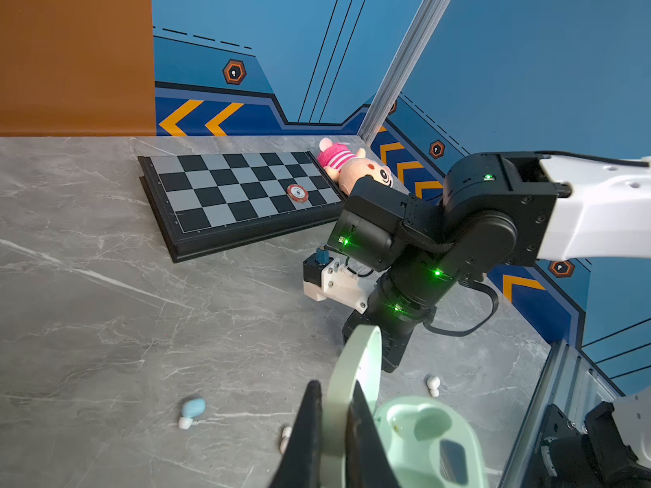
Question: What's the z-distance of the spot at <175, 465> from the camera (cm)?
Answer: 25.7 cm.

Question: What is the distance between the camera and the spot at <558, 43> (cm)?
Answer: 52.2 cm.

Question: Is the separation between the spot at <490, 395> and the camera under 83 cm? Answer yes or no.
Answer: Yes.

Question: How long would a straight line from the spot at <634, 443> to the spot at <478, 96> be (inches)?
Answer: 25.2 in.

